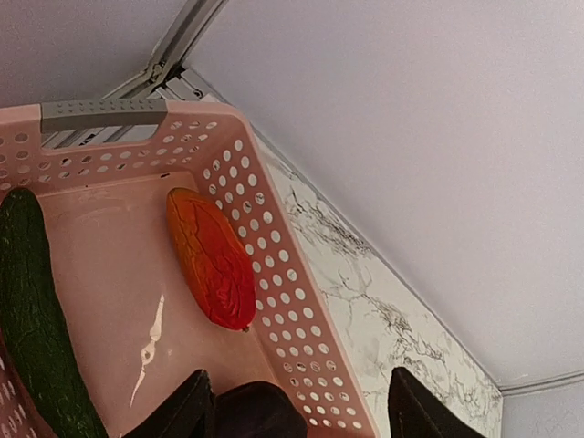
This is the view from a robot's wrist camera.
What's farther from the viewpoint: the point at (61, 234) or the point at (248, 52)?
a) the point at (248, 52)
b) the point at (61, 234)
a
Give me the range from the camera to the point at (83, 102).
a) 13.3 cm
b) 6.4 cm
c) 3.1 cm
a
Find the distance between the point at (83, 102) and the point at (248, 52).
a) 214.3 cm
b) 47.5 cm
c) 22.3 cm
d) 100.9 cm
c
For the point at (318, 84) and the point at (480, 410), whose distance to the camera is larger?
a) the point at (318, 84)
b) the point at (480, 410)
b
